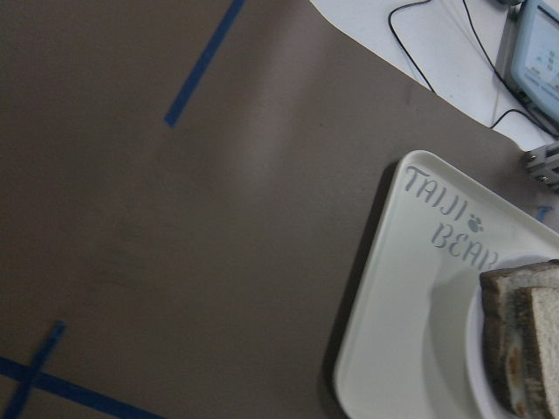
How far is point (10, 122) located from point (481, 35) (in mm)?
688

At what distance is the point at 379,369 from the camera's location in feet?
1.136

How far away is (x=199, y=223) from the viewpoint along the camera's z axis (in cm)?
32.6

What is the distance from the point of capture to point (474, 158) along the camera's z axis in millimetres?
448

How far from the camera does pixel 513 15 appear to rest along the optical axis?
724mm

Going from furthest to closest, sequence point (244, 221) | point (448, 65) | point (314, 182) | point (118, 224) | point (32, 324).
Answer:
point (448, 65), point (314, 182), point (244, 221), point (118, 224), point (32, 324)

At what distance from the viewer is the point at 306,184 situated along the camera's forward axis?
1.210 feet

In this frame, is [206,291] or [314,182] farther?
[314,182]

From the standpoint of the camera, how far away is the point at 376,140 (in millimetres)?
408

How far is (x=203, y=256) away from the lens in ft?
1.053

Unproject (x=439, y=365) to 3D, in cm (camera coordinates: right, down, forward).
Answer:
(14.5, 13.9, 36.8)

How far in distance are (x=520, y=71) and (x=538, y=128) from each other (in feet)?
0.319

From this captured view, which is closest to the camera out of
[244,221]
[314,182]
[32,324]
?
[32,324]

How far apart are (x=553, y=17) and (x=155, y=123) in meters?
0.767

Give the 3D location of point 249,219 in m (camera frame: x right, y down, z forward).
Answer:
(-0.026, 0.006, 0.342)

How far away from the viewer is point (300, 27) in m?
0.412

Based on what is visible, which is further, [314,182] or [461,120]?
[461,120]

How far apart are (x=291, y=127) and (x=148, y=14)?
159 mm

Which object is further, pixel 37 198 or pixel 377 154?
pixel 377 154

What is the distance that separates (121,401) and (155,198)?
0.147 meters

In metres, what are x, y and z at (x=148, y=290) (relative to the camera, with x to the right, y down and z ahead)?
(-0.098, 0.058, 0.301)

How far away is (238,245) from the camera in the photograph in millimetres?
333
